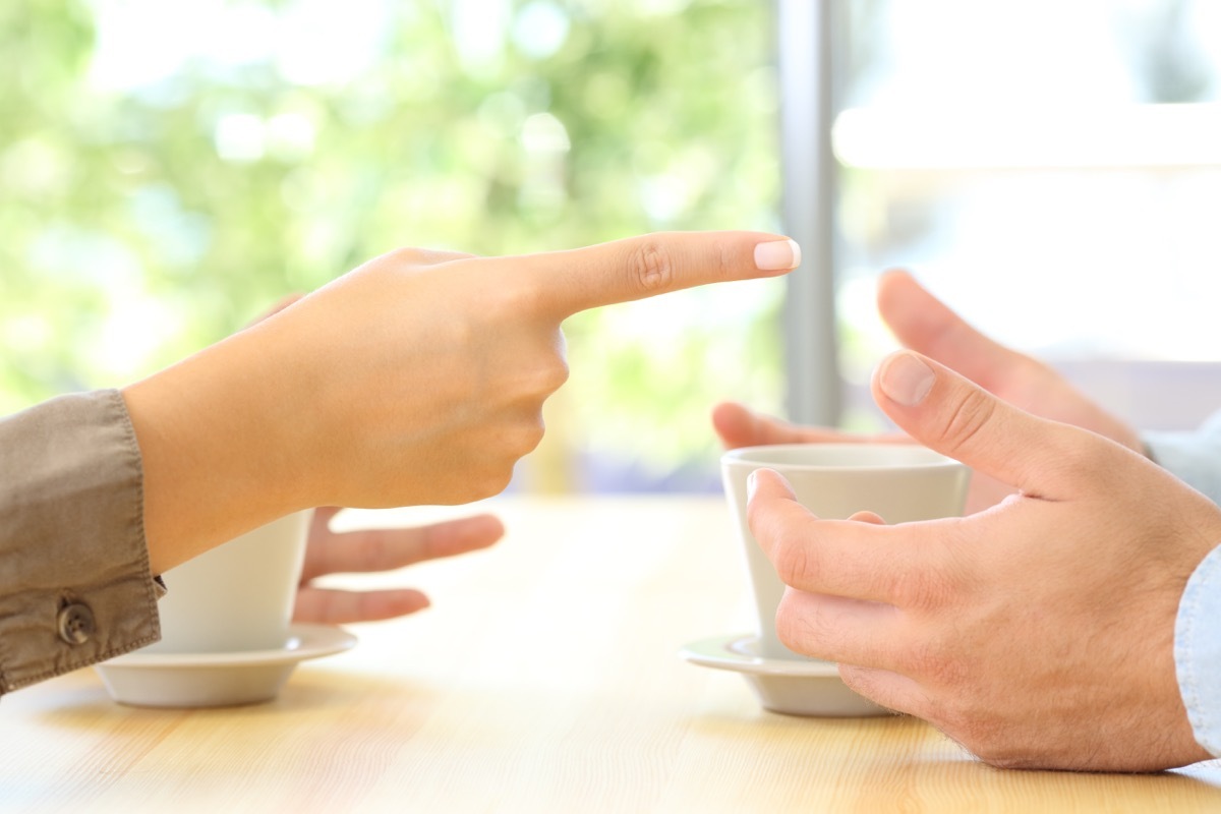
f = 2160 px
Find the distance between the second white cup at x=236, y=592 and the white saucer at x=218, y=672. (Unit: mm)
About 37 millimeters.
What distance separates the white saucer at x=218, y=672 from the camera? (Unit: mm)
About 831 millimeters.
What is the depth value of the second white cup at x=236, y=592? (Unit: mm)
About 855 millimeters.
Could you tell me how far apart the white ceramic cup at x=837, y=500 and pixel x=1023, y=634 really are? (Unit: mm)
About 109 millimeters.
